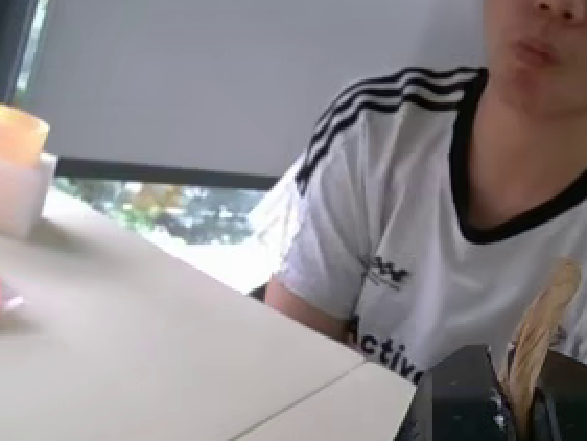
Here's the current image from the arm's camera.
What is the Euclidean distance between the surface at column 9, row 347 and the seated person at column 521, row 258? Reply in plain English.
From the surface at column 9, row 347 to the seated person at column 521, row 258 it is 0.462 meters.
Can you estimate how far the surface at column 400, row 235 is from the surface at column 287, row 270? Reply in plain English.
Measured in 3D, the distance from the surface at column 287, row 270 to the surface at column 400, row 235 is 0.120 meters.
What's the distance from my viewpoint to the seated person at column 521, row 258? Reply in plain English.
The seated person at column 521, row 258 appears at a camera distance of 0.772 meters.
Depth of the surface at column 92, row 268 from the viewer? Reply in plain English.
From where the picture was taken, the surface at column 92, row 268 is about 0.707 meters away.
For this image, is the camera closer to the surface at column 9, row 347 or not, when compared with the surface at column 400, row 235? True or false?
true
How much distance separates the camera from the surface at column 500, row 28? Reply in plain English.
The surface at column 500, row 28 sits 0.682 meters from the camera.
